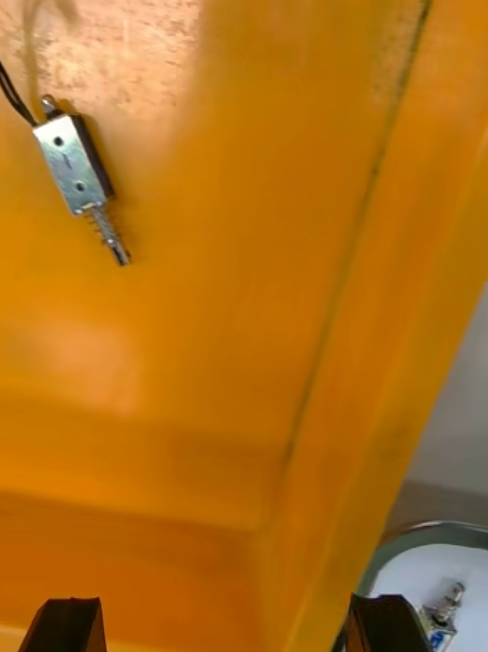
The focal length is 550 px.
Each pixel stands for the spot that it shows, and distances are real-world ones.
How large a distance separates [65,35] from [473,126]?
0.129 metres

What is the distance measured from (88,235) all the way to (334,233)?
9.1cm

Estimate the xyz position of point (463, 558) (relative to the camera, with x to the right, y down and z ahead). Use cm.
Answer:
(10.8, 11.5, 26.4)

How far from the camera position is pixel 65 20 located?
177 millimetres

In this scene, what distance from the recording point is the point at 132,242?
20.4 centimetres

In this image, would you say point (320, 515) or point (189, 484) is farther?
point (189, 484)

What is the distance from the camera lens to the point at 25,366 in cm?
22.4

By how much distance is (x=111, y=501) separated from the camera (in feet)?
0.822

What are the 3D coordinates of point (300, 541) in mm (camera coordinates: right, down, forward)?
(22, 83, 206)

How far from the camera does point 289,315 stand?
0.708 ft

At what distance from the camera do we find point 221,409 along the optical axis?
232 mm

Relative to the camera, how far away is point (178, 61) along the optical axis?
7.15 inches

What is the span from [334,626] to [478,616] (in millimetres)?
134

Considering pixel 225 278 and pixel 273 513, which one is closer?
pixel 225 278

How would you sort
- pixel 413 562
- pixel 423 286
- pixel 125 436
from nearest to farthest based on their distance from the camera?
pixel 423 286 < pixel 125 436 < pixel 413 562

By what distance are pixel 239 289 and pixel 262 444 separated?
7.3cm

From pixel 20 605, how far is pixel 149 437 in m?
0.082

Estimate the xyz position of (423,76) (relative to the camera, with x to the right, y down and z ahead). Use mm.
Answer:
(56, -77, 175)

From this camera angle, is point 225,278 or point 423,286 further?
point 225,278

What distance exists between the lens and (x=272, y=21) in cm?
17.8

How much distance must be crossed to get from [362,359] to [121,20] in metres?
0.133

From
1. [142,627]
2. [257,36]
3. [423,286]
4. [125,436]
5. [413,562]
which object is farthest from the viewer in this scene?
[413,562]

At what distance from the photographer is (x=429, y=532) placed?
22.2 cm
